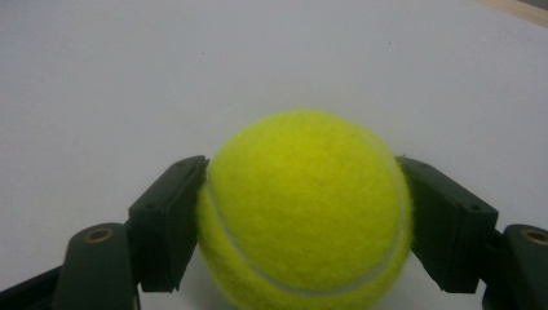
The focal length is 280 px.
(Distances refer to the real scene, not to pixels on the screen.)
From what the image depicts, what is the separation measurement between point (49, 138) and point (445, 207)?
0.182 metres

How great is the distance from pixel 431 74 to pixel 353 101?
6.9cm

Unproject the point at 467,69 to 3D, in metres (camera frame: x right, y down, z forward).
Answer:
(0.142, -0.063, 0.204)

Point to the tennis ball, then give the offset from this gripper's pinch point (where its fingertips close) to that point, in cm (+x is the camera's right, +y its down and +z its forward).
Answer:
(304, 213), offset (0.0, 0.8, -3.2)

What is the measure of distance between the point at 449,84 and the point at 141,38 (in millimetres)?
219

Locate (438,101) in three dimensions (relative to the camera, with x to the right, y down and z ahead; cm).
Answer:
(10.8, -3.5, 18.2)

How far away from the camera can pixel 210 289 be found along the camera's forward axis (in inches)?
3.68

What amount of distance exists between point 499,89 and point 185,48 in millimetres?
221

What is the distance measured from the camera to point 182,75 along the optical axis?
7.12 inches

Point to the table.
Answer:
[129,78]

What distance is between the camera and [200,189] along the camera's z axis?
0.093 meters

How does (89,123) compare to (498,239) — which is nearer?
(498,239)

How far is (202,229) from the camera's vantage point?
0.086m

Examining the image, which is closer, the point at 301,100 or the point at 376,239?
the point at 376,239

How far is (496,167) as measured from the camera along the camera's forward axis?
6.13 inches

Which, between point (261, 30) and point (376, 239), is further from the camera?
point (261, 30)

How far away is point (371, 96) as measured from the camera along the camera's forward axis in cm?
18.1

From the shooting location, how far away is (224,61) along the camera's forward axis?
0.627 ft

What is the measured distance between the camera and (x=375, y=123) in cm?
16.8
